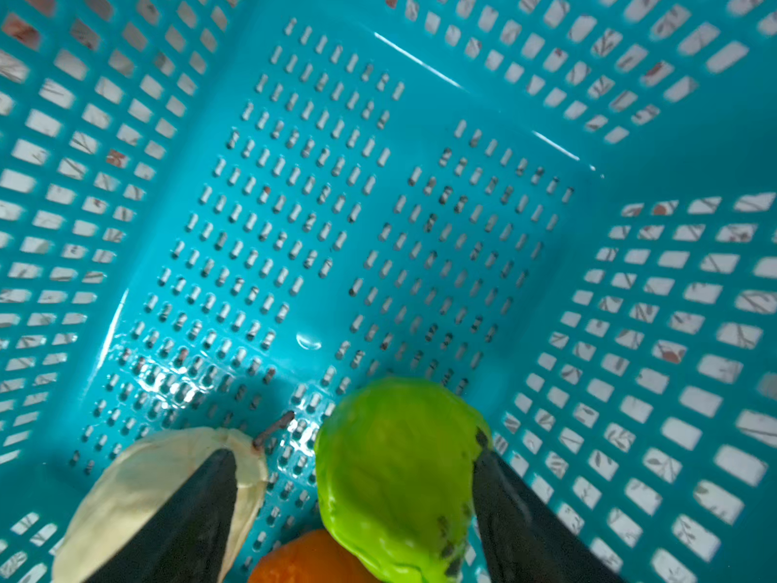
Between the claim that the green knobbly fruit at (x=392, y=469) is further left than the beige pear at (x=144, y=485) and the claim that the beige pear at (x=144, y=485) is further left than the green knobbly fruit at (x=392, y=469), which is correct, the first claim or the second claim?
The second claim.
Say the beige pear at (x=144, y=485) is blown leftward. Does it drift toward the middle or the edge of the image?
The edge.
